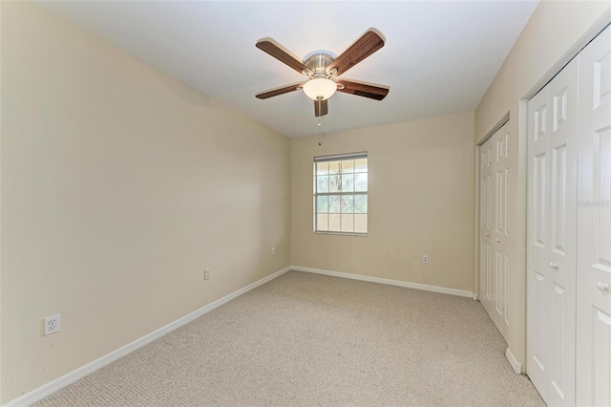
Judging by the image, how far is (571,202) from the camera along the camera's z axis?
1.29m

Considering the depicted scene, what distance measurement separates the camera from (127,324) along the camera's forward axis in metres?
2.03

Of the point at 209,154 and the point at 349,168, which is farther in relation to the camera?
the point at 349,168

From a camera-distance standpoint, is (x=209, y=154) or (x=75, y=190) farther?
(x=209, y=154)

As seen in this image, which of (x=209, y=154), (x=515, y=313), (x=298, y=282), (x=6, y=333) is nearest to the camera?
(x=6, y=333)

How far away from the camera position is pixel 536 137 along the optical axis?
5.35ft

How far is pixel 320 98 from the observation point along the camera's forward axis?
198cm

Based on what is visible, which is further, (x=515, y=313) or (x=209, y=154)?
(x=209, y=154)

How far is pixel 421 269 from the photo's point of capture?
3512 millimetres

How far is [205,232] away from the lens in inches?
110

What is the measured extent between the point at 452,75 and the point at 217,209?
2.90 m

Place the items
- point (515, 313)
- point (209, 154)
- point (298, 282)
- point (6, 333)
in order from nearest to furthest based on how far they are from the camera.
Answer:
1. point (6, 333)
2. point (515, 313)
3. point (209, 154)
4. point (298, 282)

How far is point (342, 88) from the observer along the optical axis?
6.73 feet

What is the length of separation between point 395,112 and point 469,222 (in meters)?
1.78

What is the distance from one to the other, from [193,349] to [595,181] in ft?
9.37

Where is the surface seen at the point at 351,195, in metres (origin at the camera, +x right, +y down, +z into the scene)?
(0.79, -0.14, 4.09)

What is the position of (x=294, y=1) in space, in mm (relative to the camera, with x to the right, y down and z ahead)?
(-68, -1248, 1480)

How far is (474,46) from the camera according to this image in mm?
1877

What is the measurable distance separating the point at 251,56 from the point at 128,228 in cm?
180

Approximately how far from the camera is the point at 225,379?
1.70 meters

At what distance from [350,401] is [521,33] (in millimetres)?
2776

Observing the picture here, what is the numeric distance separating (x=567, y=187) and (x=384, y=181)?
8.04 feet

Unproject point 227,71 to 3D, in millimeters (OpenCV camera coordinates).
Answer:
(-735, -1249, 2262)
